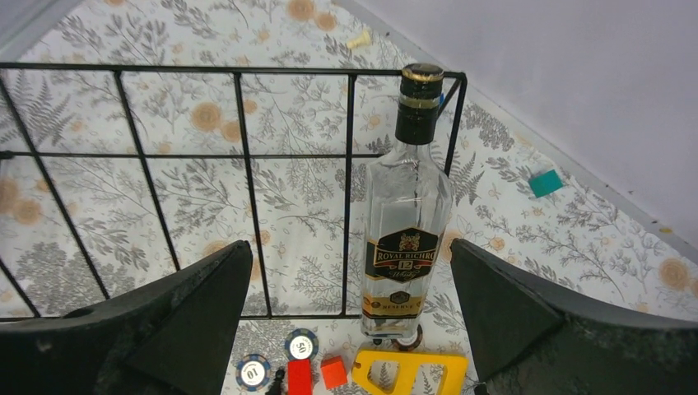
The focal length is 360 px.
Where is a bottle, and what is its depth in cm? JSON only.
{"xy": [408, 184], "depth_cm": 27.1}
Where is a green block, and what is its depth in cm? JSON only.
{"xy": [546, 183], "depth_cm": 44.8}
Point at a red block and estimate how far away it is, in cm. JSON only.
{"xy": [299, 366], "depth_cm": 40.6}
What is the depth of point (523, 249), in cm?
45.2
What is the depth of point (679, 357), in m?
0.048
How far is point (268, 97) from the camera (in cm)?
47.2
